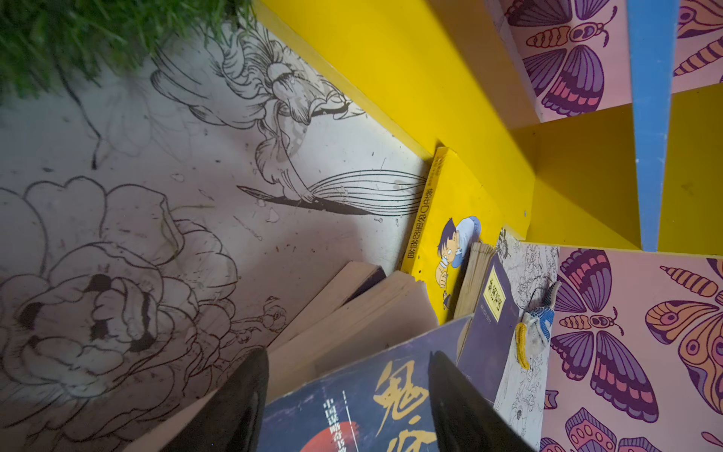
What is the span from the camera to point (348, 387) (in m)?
0.115

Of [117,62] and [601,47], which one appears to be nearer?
[117,62]

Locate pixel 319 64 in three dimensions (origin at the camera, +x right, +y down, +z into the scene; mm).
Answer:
(-18, -90, 157)

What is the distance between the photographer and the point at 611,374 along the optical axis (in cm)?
51.7

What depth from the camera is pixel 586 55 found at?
0.418 m

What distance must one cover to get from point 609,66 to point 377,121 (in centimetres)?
50.3

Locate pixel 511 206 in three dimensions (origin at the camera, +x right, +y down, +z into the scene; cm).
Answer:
(23.3, -1.8, 35.7)

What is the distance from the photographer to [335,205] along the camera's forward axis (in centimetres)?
17.2

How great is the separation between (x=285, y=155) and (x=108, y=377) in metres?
0.122

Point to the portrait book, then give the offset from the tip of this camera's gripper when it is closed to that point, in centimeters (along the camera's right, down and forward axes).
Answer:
[352, 411], offset (0.3, 3.5, 2.7)

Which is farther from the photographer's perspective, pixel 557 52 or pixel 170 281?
pixel 557 52

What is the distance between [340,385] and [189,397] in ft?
0.237

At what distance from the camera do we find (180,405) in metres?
0.117

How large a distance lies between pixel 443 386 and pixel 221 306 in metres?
0.105

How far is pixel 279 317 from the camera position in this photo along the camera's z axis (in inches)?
5.80

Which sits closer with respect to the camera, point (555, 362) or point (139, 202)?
point (139, 202)

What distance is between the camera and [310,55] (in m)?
0.152

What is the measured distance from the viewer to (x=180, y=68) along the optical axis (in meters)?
0.115
